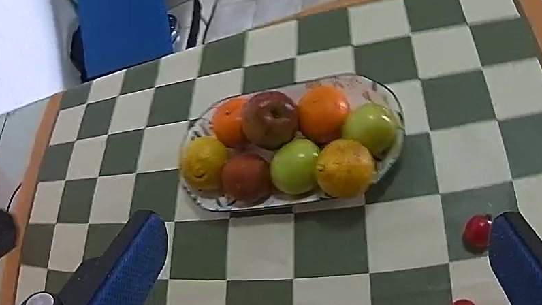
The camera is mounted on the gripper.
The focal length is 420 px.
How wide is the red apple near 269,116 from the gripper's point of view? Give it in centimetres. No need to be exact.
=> 6
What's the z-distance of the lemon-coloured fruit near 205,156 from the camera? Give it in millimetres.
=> 450
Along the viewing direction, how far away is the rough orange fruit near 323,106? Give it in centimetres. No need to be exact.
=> 45
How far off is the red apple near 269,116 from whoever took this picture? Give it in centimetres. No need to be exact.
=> 43
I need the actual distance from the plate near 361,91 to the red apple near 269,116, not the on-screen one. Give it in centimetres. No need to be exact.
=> 12
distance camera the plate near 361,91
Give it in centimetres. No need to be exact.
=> 50
